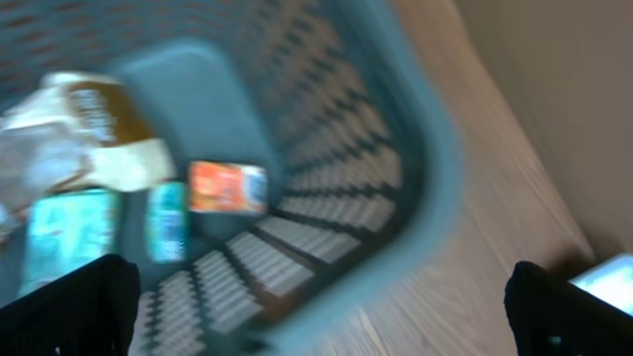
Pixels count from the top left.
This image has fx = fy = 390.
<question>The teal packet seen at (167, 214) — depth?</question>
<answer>36.4 cm.</answer>
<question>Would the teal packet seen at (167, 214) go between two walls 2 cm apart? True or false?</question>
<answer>False.</answer>
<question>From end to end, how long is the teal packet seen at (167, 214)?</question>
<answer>7.3 cm.</answer>
